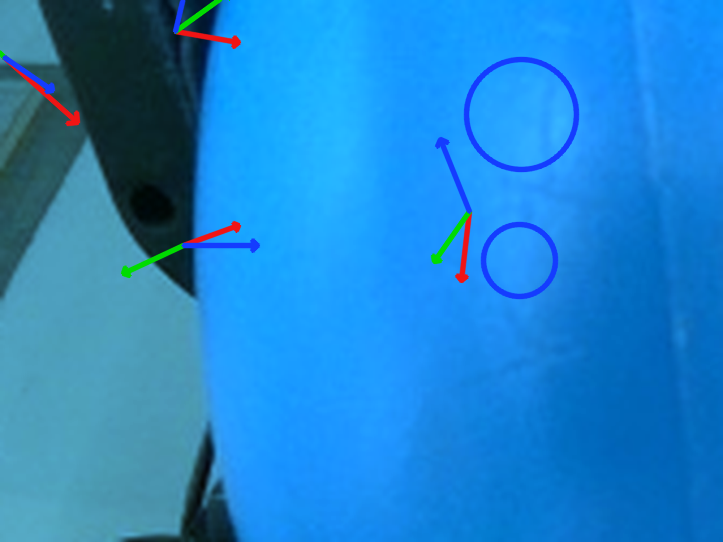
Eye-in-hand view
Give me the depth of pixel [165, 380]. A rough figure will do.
Approximately 1.3 m.
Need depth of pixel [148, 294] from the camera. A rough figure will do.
Approximately 1.4 m.
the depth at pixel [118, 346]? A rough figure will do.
Approximately 1.3 m.
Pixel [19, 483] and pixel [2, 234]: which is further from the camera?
Pixel [2, 234].
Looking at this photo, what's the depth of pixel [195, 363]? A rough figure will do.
Approximately 1.3 m.
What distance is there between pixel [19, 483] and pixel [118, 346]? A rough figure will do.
Approximately 0.2 m.
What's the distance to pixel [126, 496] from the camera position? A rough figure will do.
Approximately 1.2 m.
